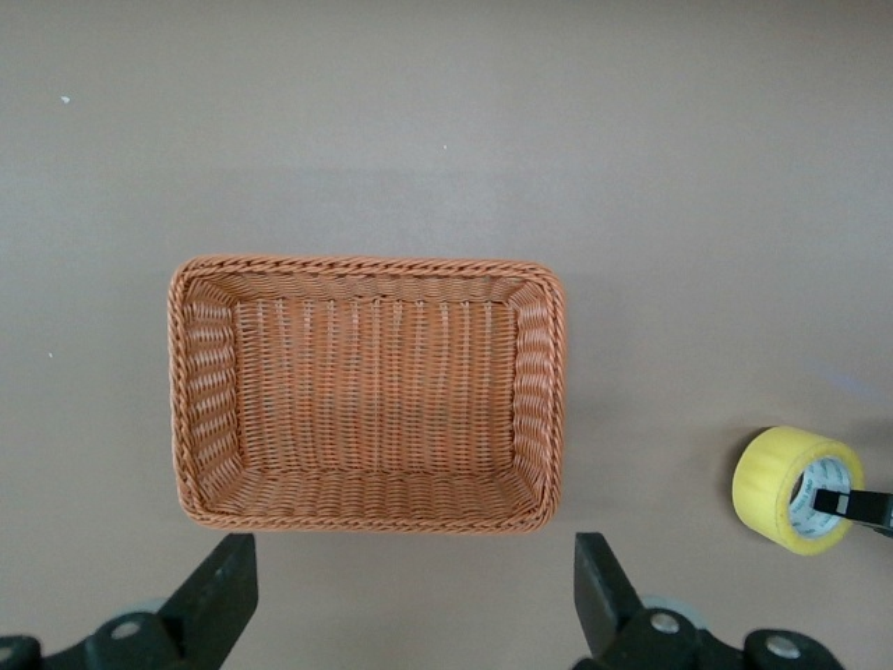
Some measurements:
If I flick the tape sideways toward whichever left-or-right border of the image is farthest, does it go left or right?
left
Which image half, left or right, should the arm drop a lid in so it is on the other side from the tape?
left
